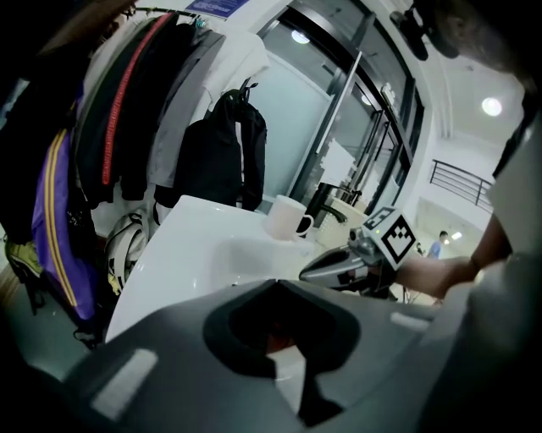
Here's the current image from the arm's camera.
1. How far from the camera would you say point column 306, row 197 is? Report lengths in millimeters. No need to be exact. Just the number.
1328
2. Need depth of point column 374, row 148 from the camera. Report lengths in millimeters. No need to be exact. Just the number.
1262
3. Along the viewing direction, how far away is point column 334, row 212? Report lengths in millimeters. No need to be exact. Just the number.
333
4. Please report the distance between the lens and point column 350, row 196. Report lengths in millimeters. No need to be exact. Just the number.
1474
